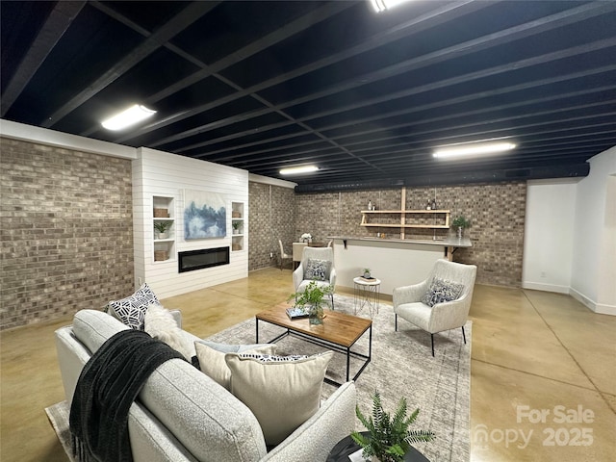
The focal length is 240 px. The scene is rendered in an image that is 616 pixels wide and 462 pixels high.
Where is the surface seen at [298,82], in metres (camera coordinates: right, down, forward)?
(-0.08, -1.36, 2.24)

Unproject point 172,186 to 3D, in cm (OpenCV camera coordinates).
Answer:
(-255, -85, 461)

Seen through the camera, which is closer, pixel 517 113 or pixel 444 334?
pixel 517 113

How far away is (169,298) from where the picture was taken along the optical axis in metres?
4.52

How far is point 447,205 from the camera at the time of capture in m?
6.20

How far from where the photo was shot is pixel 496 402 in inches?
80.0

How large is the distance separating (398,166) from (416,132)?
2218 millimetres

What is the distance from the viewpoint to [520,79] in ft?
6.70

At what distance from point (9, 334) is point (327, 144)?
501 centimetres

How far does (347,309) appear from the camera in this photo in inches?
160

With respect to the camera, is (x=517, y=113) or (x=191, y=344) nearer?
(x=191, y=344)

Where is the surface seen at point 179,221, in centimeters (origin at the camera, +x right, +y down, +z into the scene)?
(-249, -18, 472)

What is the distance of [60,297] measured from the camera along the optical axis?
3619 mm

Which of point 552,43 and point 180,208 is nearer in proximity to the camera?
point 552,43

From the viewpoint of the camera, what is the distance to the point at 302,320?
2.59m

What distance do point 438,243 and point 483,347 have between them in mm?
1688

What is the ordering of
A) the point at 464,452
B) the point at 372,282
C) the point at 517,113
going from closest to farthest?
the point at 464,452, the point at 517,113, the point at 372,282

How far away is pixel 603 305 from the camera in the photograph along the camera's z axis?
3947mm

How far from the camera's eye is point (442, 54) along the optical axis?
5.67ft

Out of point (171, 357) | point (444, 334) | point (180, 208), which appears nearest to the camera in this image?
point (171, 357)

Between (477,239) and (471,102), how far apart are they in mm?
4462

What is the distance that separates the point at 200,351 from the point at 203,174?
4552 millimetres

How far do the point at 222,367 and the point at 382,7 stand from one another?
210 centimetres
